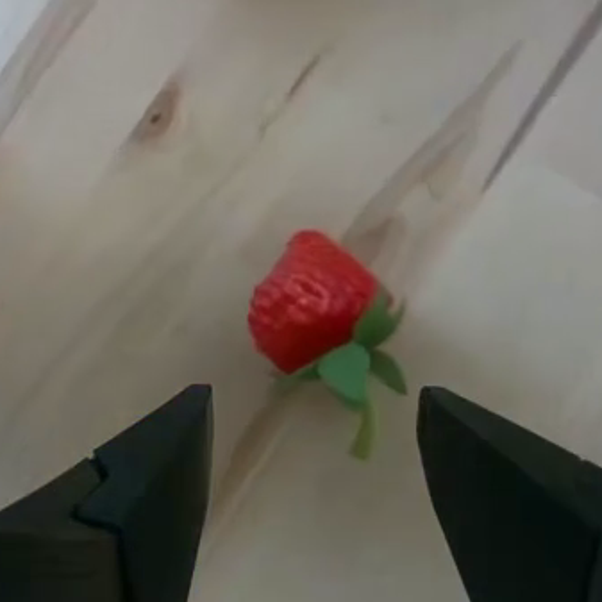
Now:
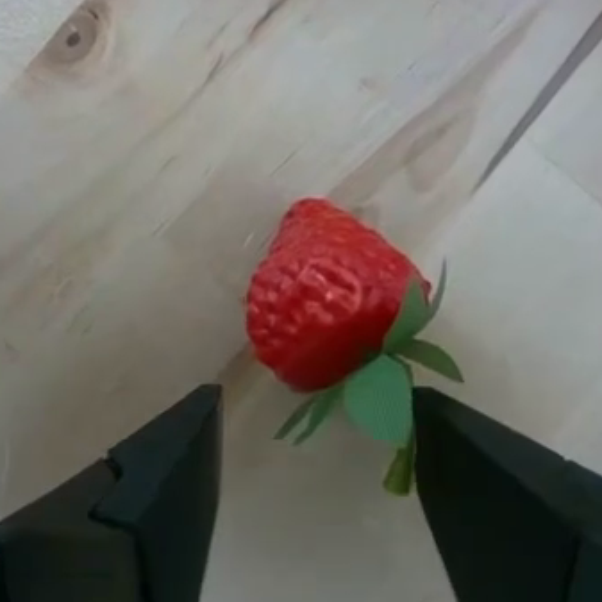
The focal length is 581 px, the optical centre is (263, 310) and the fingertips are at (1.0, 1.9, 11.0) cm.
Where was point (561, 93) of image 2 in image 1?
[550, 106]
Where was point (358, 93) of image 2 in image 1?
[377, 129]
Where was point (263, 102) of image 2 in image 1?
[303, 147]
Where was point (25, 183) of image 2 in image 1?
[128, 230]
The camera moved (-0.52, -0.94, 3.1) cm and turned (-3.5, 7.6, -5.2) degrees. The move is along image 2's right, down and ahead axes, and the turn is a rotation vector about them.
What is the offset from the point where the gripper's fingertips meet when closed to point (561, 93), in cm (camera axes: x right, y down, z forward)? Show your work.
Match in image 1: (550, 106)
Lens distortion: small
Corrected for the turn = (550, 106) rotated by (3.5, -7.6, 5.2) degrees = (482, 101)
Parallax in x = 482 - 561 = -79 px
Pixels from centre = 482 - 263 = 219 px
Depth = (focal length * move right - pixels from centre * move ahead) / parallax = (581 * (-0.52) - 219 * 3.1) / (-79) = (-302.12 - 678.9) / (-79) = -981.02 / (-79) = 12.4 cm
Right of the camera = (x - centre x) * depth / focal length = (561 - 263) * 12.4 / 581 = 6.4 cm
Down from the camera = (y - centre y) * depth / focal length = (93 - 310) * 12.4 / 581 = -4.6 cm
From the fingertips = (right, down, depth) - fingertips = (6.4, -4.6, 12.4) - (1.0, 1.9, 11.0) = (5.4, -6.5, 1.4) cm
Between the fingers? no
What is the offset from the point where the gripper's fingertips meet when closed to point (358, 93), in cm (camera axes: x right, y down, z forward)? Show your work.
Match in image 1: (377, 129)
Lens distortion: small
Corrected for the turn = (377, 129) rotated by (3.5, -7.6, 5.2) degrees = (318, 101)
Parallax in x = 318 - 358 = -40 px
Pixels from centre = 318 - 263 = 55 px
Depth = (focal length * move right - pixels from centre * move ahead) / parallax = (581 * (-0.52) - 55 * 3.1) / (-40) = (-302.12 - 170.5) / (-40) = -472.62 / (-40) = 11.8 cm
Right of the camera = (x - centre x) * depth / focal length = (358 - 263) * 11.8 / 581 = 1.9 cm
Down from the camera = (y - centre y) * depth / focal length = (93 - 310) * 11.8 / 581 = -4.4 cm
From the fingertips = (right, down, depth) - fingertips = (1.9, -4.4, 11.8) - (1.0, 1.9, 11.0) = (0.9, -6.3, 0.8) cm
Between the fingers? no
